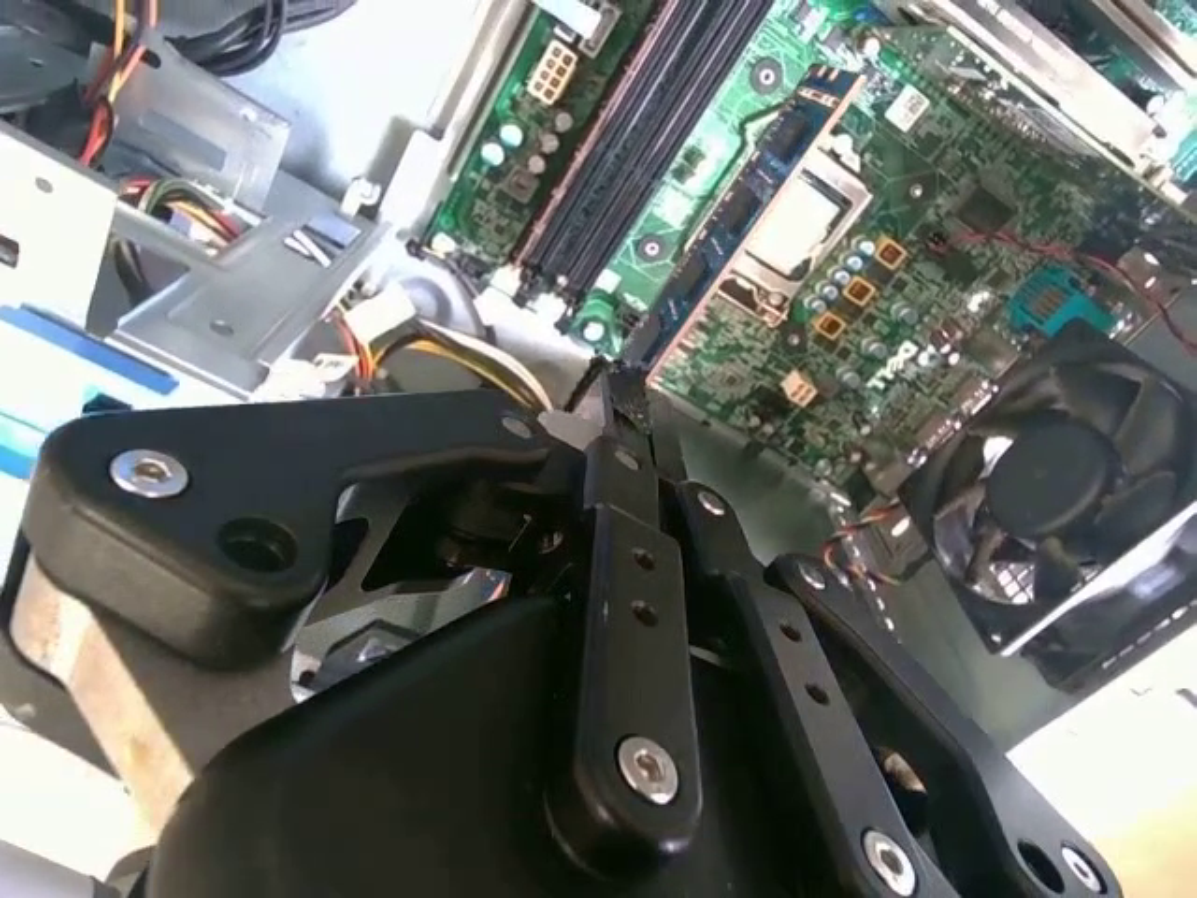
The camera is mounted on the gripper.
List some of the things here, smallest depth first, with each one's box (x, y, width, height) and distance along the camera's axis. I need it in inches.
1. silver metal bracket: [110, 211, 283, 187], 8.1 in
2. black cable: [112, 245, 41, 64], 8.3 in
3. colored cable bundle: [80, 0, 79, 167], 8.9 in
4. black cooling fan: [903, 324, 294, 327], 9.4 in
5. colored cable bundle: [112, 178, 131, 127], 9.9 in
6. black cable: [195, 0, 93, 77], 10.0 in
7. black memory slot: [524, 0, 248, 296], 10.9 in
8. green motherboard: [428, 0, 767, 494], 11.7 in
9. colored cable bundle: [821, 500, 82, 86], 12.7 in
10. colored cable bundle: [333, 316, 221, 96], 12.9 in

